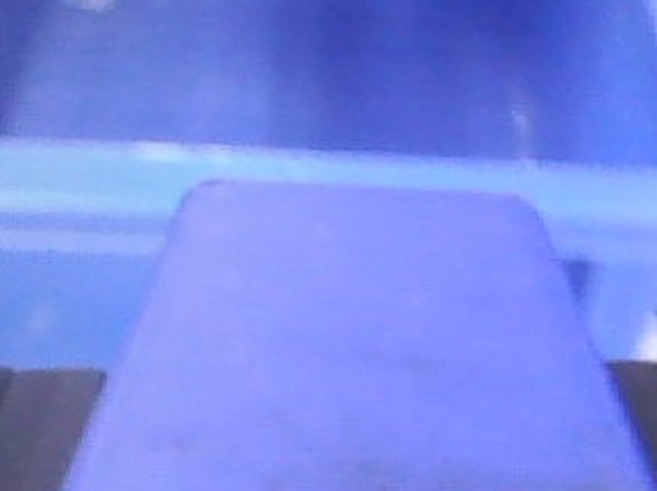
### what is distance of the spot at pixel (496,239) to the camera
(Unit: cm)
10.6 cm

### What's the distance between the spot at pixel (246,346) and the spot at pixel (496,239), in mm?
31 mm

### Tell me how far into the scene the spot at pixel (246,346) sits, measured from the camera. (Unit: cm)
8.7 cm

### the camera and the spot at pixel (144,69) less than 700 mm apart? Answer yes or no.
yes

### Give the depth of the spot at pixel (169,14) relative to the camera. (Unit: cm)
61.0 cm

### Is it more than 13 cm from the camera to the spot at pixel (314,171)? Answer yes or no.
yes

